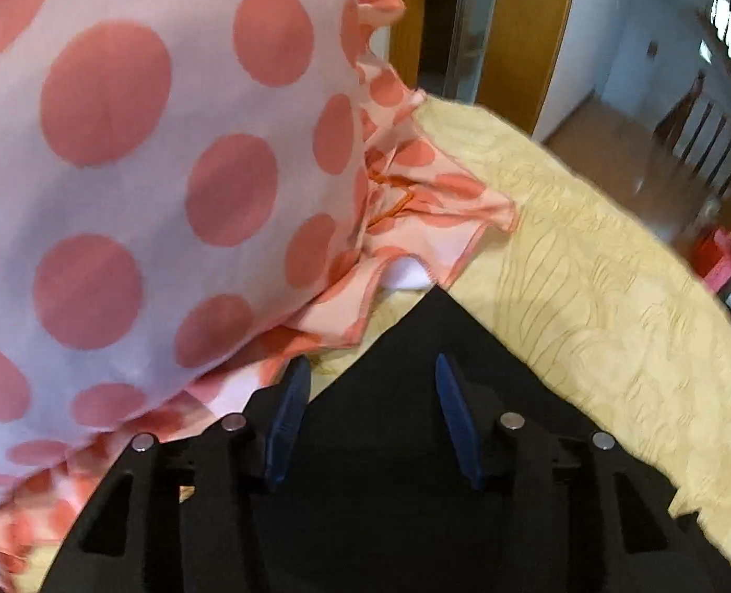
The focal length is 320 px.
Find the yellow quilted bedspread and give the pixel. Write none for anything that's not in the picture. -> [612, 297]
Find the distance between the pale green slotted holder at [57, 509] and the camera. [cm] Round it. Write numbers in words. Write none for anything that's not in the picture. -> none
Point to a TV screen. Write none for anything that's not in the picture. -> none
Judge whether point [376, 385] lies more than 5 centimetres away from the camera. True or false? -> true
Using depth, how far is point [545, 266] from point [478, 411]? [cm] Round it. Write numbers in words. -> ten centimetres
